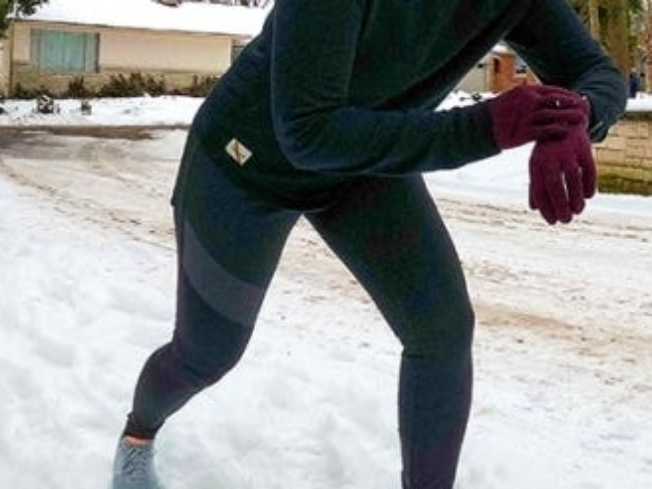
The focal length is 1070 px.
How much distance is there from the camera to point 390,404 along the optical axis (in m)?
3.50

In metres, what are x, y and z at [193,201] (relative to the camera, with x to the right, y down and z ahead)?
(-0.27, -0.09, 2.34)

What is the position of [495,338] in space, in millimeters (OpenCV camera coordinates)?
(747, 418, 4697)

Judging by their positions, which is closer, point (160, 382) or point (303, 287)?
point (160, 382)

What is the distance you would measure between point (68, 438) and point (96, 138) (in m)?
14.9

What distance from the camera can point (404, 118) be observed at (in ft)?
5.71

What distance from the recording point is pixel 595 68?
2129 mm

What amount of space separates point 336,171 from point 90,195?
303 inches

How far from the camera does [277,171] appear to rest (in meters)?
2.15

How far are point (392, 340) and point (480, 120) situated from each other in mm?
2807

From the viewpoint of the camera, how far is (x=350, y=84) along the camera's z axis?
6.39 feet

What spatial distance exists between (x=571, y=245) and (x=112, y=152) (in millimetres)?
8526

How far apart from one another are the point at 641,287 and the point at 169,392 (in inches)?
157

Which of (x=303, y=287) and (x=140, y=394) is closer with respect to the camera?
(x=140, y=394)

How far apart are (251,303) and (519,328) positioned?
2750mm

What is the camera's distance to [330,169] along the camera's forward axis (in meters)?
1.85

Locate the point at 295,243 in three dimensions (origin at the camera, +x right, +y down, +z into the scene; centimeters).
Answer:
(-18, -1, 706)

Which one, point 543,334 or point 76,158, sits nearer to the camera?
point 543,334

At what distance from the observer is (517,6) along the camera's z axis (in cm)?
213

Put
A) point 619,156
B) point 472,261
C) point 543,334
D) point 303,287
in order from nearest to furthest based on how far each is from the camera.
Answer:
point 543,334 → point 303,287 → point 472,261 → point 619,156

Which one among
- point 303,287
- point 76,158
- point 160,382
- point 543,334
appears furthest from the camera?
point 76,158

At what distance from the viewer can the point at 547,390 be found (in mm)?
3880

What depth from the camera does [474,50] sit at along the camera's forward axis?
2148 millimetres
